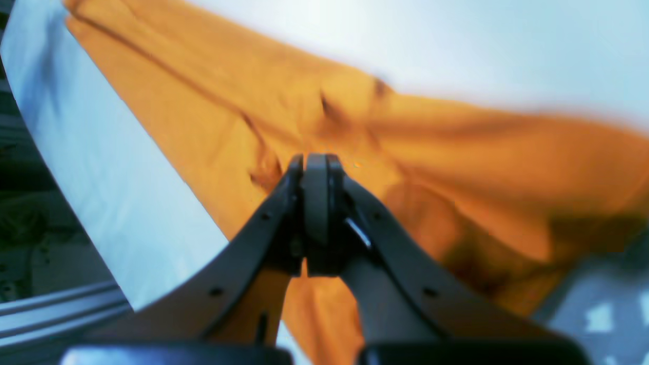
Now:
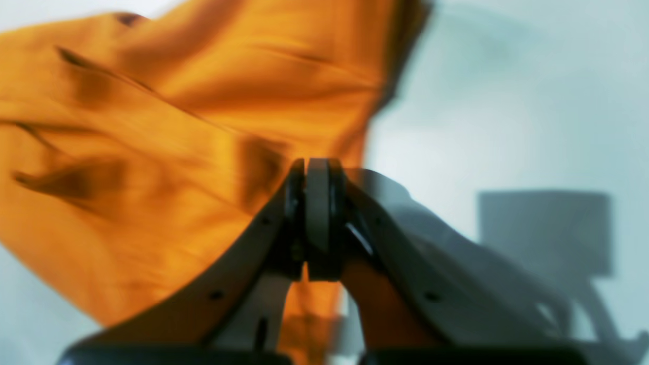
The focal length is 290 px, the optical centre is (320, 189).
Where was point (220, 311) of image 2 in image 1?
on the gripper
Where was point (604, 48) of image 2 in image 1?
out of view
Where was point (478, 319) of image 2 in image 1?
on the gripper
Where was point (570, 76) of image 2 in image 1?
out of view
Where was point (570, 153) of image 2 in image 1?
out of view
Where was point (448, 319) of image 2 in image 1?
on the gripper
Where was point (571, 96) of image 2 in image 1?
out of view
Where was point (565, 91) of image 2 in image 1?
out of view
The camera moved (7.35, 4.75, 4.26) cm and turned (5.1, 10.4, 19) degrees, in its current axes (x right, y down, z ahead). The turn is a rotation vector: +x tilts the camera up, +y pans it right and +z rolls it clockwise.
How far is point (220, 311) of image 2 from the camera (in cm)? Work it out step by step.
In image 1: it moves with the camera, so can't triangulate
Depth ~ 5.5 cm
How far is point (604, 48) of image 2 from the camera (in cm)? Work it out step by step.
In image 1: out of view, so can't triangulate
Depth ~ 11.4 cm
